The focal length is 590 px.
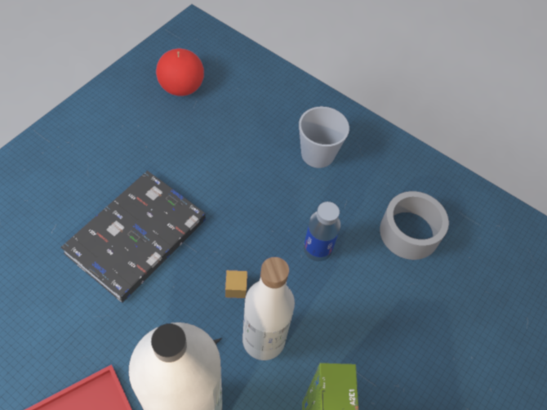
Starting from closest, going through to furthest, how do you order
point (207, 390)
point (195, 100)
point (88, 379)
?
point (207, 390) < point (88, 379) < point (195, 100)

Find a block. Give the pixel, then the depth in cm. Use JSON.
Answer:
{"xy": [236, 284], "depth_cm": 84.6}

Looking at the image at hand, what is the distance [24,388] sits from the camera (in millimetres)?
782

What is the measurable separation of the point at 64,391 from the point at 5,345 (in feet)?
0.375

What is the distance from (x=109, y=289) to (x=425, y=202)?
496 mm

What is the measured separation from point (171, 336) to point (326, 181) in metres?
0.524

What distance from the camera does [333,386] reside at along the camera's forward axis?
62.7 cm

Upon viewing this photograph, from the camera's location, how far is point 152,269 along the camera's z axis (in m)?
0.870

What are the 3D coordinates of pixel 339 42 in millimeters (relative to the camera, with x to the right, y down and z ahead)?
(259, -641, 2312)

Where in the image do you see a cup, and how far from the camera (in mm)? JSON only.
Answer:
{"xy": [322, 132], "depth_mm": 1006}

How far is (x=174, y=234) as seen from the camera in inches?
35.03

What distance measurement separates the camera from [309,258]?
2.977 feet

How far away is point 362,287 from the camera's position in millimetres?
889

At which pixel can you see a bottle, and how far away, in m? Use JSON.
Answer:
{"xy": [268, 311], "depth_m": 0.689}

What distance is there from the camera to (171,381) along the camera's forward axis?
1.754 feet

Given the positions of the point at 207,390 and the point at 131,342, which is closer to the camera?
the point at 207,390

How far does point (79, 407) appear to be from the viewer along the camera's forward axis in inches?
30.37

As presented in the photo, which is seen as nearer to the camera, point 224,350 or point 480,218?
point 224,350

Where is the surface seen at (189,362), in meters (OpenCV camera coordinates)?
(-0.075, 0.142, 0.536)

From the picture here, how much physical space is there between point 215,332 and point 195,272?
0.097m
